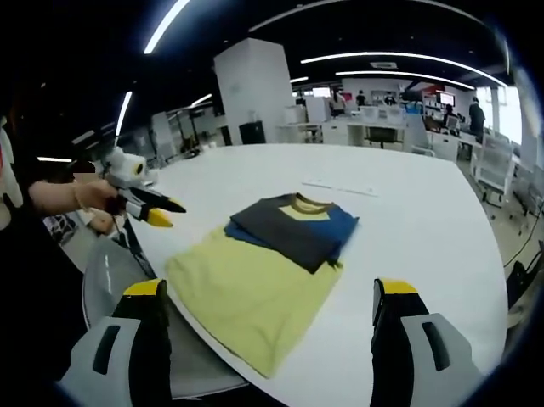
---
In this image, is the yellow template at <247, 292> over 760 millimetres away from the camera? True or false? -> false
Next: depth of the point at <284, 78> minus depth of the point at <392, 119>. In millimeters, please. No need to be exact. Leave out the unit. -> 1258
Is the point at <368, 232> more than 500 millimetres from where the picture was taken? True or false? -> false
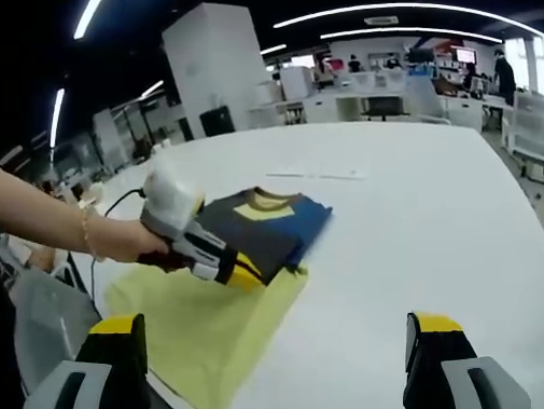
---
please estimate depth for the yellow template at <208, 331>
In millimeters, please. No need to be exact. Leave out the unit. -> 265
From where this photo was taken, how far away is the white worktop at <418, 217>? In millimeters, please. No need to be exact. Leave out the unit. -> 352
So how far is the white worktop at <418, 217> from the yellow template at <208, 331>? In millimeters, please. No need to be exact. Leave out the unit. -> 391
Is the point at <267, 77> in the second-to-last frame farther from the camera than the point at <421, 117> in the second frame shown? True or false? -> true
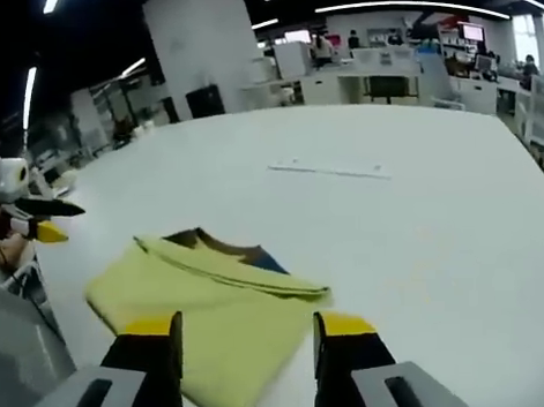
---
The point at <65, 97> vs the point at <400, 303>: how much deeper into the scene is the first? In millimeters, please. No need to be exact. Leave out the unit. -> 3336
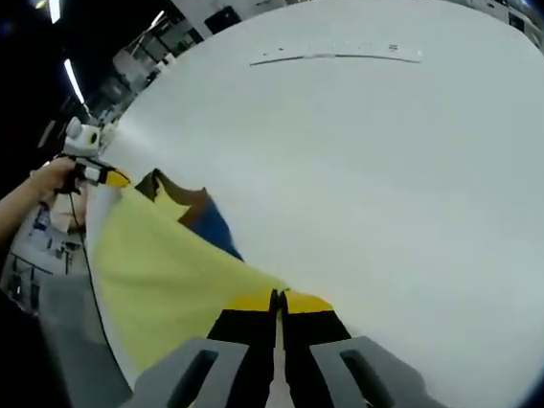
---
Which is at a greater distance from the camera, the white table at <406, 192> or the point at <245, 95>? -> point at <245, 95>
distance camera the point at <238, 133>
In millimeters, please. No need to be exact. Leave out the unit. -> 226
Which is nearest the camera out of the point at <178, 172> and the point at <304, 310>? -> point at <304, 310>
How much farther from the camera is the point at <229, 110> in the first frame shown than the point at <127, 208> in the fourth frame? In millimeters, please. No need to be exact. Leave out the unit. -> 2912
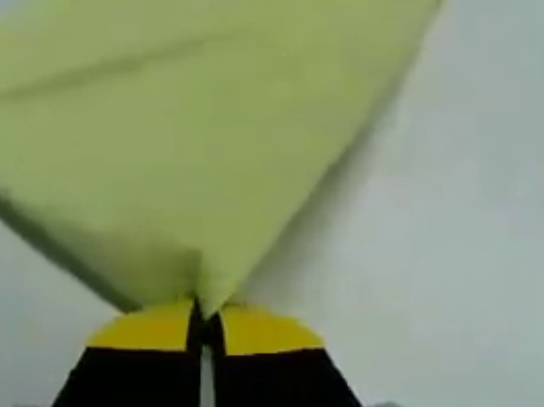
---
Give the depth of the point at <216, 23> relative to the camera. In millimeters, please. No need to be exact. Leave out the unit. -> 210
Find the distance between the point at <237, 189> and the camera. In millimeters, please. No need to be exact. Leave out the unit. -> 151
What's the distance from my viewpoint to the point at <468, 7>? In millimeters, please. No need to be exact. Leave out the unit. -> 181
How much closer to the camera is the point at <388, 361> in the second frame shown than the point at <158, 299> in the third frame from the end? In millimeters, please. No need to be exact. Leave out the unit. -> 127
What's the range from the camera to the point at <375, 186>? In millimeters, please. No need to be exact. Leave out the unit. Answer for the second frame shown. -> 478
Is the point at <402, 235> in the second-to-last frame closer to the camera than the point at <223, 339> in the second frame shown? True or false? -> true
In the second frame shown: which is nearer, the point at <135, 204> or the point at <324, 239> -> point at <324, 239>
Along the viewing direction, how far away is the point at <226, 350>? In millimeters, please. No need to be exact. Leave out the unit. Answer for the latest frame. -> 93
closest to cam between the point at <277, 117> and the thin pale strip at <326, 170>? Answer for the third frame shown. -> thin pale strip at <326, 170>
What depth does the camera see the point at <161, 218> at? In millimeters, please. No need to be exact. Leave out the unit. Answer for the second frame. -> 252
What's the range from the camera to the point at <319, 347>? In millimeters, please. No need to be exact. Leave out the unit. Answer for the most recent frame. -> 93
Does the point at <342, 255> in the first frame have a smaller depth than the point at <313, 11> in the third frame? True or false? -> true
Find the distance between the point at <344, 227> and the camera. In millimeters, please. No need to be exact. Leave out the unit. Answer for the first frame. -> 399
